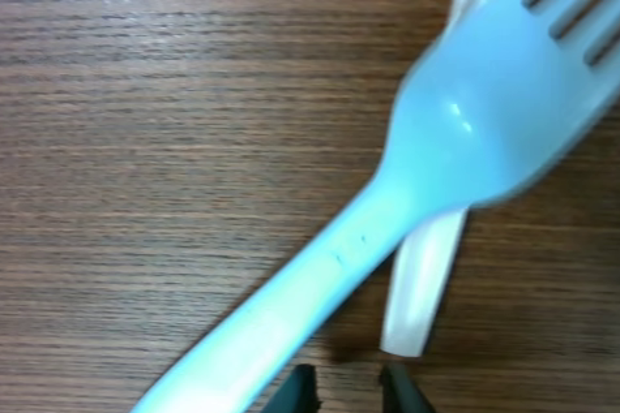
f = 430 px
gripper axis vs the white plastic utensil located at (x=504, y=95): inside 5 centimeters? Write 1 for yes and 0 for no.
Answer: 0
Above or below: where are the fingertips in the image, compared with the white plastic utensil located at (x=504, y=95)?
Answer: In the image, the fingertips are below the white plastic utensil located at (x=504, y=95).
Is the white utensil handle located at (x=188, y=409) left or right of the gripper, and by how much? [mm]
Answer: Roughly 38 millimeters to the left for the white utensil handle located at (x=188, y=409).
